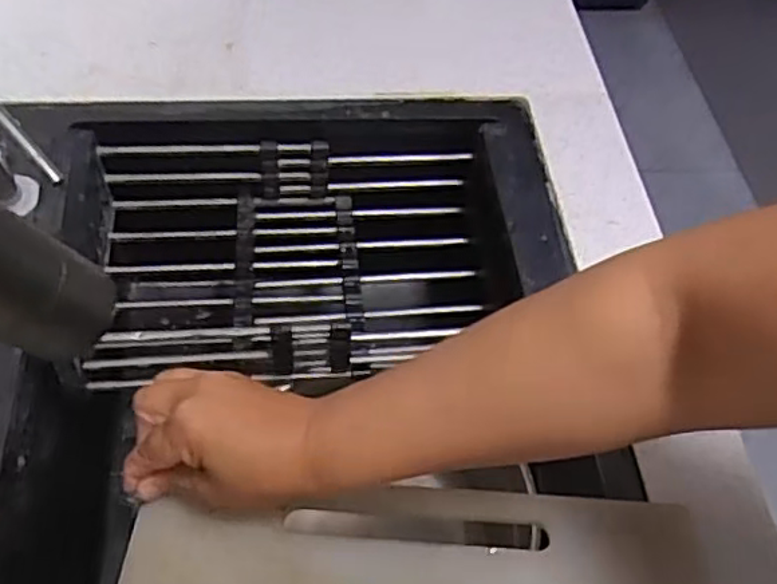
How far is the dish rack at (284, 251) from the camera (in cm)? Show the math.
Opposite edges: (106, 266), (480, 258)
True span: about 30.3 cm
Apparent span = sqrt((480 - 106)^2 + (266 - 258)^2) = 374 px
Focal length: about 790 px
Depth = focal length * true span / apparent span = 790 * 30.3 / 374 = 64.0 cm
